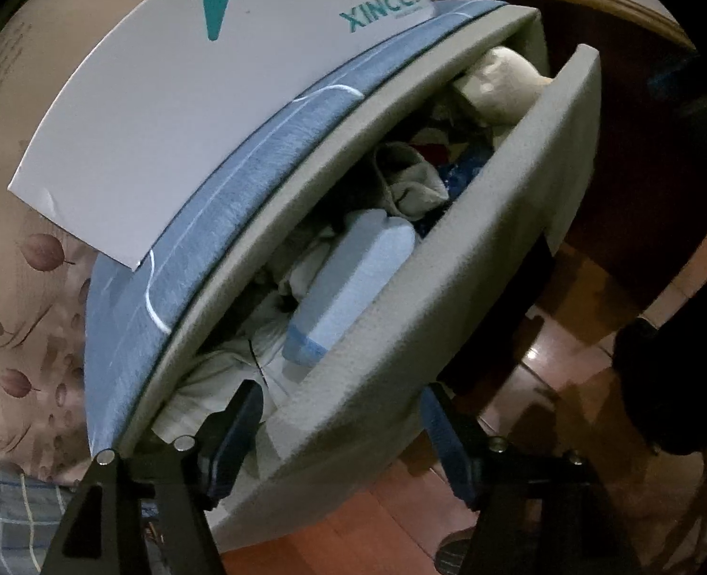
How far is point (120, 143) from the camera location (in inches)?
4.07

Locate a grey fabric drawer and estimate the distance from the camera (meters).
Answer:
[479,245], 0.075 meters

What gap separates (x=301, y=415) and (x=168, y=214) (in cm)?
14.3

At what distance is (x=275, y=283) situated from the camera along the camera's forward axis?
193 mm

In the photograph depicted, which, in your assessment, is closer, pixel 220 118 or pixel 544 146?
pixel 544 146

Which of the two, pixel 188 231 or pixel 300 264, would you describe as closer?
pixel 188 231

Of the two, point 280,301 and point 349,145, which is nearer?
point 349,145

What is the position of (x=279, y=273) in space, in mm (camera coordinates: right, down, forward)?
(-49, -10, 188)

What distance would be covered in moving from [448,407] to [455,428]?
0.012m

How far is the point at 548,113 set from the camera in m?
0.074

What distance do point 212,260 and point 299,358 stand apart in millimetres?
78

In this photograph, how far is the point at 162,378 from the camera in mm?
99

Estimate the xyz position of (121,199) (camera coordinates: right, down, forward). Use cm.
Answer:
(-13.1, -5.3, 12.1)

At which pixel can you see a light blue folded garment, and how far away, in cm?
[351,287], 15.0 cm

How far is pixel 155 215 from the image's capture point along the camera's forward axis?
5.54 inches

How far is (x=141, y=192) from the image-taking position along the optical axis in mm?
127

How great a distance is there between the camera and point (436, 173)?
157mm

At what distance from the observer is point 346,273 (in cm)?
15.2

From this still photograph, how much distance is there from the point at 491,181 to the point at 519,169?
1.1 cm
